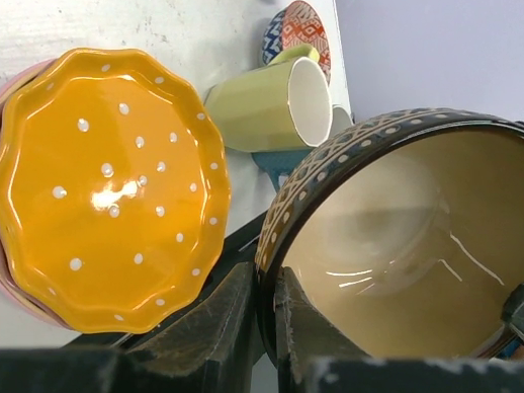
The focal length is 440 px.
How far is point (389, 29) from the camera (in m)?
0.738
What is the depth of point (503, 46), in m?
0.667
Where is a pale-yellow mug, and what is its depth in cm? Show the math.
Pixel: (267, 105)
Opposite edges: (258, 69), (282, 149)
Size in the image = √((282 − 258)² + (149 − 69)²) = 84 px
Real size ≈ 7.7 cm
Distance from the camera = focal length × real size ÷ size in the image = 440 × 7.7 ÷ 84 = 40.3 cm
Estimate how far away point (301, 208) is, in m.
0.118
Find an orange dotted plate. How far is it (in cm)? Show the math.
Pixel: (106, 189)
Opposite edges: (104, 331), (110, 50)
Size in the image = √((110 − 104)² + (331 − 50)²) = 281 px
Real size ≈ 18.5 cm
Distance from the camera = focal length × real size ÷ size in the image = 440 × 18.5 ÷ 281 = 29.0 cm
